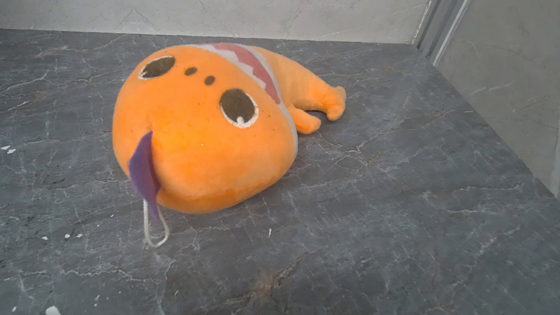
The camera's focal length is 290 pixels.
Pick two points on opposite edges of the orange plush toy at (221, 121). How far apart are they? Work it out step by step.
Physical size ≈ 9.8 cm
Opposite edges: (182, 45), (259, 192)
Size in pixels = √((259 − 182)² + (192 − 45)²) = 166 px
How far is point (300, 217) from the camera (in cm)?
21.1
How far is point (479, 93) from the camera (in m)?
0.37
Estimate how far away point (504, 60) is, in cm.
34.3
